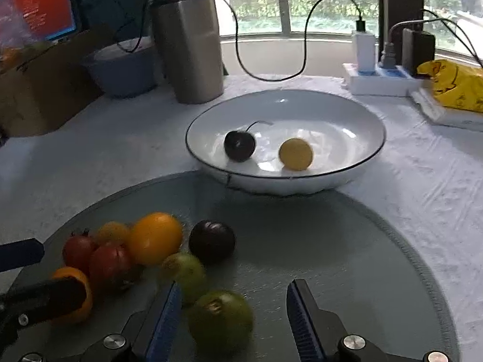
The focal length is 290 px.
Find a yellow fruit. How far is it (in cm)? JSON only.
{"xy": [295, 154], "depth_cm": 22.3}
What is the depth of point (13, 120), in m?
0.40
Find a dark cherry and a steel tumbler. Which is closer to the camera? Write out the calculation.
Dark cherry: pixel (238, 145), depth ≈ 23.5 cm
Steel tumbler: pixel (188, 43), depth ≈ 32.2 cm
Compare the depths: 23.5 < 32.2
Closer: dark cherry
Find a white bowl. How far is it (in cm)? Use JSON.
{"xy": [360, 124], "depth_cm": 25.1}
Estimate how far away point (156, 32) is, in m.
0.32
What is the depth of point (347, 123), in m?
0.27
